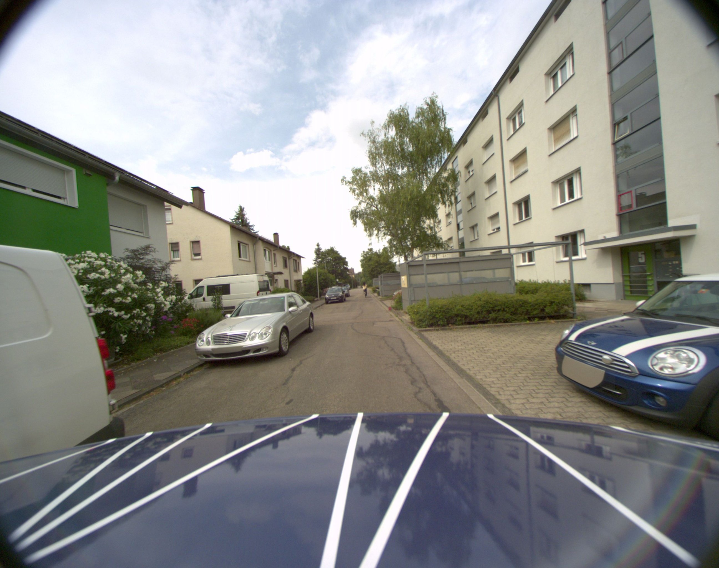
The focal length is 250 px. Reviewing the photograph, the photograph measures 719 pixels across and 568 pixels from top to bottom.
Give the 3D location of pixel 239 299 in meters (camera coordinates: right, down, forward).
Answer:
(-7.32, 0.78, 15.19)

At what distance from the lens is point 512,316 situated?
7.73 meters

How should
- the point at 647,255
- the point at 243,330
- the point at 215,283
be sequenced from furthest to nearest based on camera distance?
the point at 215,283, the point at 647,255, the point at 243,330

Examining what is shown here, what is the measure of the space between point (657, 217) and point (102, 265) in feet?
60.7

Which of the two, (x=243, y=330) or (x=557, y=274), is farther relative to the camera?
(x=557, y=274)

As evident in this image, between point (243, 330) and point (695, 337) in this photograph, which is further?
point (243, 330)

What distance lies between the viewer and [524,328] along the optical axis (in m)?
7.26

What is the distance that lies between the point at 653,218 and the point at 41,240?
2066 cm

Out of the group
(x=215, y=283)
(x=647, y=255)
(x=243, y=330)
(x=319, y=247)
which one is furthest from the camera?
(x=319, y=247)

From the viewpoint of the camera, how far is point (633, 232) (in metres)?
10.2

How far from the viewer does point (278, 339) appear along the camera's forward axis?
564 centimetres

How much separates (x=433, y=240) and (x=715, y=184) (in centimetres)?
1467

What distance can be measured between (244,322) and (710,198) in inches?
526

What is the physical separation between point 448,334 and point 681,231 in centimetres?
779

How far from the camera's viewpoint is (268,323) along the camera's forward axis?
5.86 metres

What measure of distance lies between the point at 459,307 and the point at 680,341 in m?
5.07

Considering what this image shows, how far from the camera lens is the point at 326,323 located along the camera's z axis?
1116cm

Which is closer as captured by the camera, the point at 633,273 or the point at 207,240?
the point at 633,273

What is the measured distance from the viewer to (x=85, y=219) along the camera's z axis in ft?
25.6

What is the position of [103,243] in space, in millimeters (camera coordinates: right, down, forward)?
(-8499, -1430, 8334)

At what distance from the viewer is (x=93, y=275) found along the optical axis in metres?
5.24

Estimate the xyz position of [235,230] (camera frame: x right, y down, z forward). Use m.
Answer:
(-9.31, -4.17, 18.80)

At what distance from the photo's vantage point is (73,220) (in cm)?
750
